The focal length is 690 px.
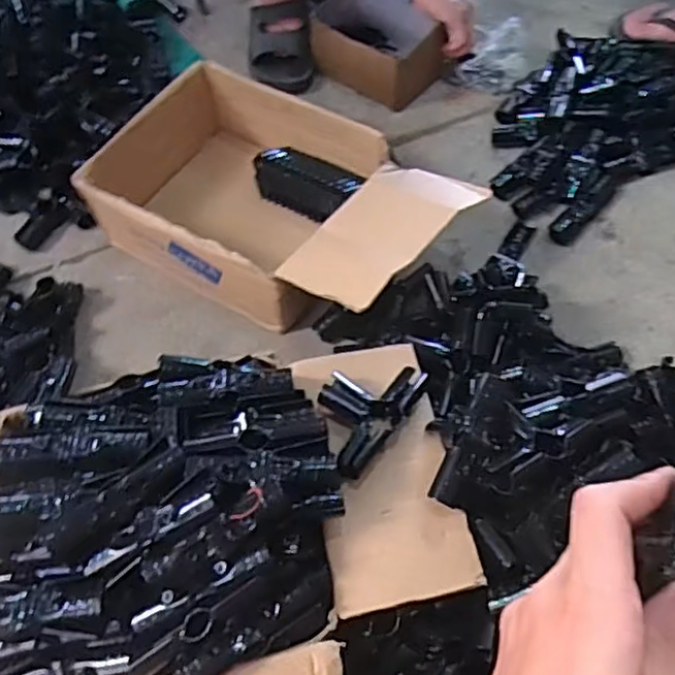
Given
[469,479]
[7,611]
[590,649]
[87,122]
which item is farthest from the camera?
[87,122]

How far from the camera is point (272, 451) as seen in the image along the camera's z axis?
61.4cm

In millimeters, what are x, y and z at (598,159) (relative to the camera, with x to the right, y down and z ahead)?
(375, -256, 990)

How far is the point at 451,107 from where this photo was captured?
114.3cm

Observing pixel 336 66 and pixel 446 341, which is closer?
pixel 446 341

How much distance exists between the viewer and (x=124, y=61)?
114.9 cm

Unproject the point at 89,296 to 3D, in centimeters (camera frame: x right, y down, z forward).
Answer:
(-34.4, -5.7, 95.4)

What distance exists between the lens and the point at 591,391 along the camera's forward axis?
0.707 m

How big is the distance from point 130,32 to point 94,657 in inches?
39.64

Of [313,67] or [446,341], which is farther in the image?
[313,67]

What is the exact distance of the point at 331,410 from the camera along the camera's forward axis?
2.235ft

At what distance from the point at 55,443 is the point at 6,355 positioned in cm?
27.1

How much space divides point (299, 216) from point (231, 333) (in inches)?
8.16

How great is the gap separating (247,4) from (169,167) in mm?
416

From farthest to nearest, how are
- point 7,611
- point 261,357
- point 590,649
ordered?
point 261,357 → point 7,611 → point 590,649

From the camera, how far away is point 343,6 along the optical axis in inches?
46.33

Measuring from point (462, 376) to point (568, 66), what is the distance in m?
0.593

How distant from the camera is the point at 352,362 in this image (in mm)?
716

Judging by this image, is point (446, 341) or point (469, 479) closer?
point (469, 479)

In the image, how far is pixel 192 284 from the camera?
901mm

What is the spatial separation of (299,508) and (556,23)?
1104 mm

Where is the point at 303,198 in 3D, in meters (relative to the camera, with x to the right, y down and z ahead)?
(-0.050, -0.205, 1.017)

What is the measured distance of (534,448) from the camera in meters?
0.642
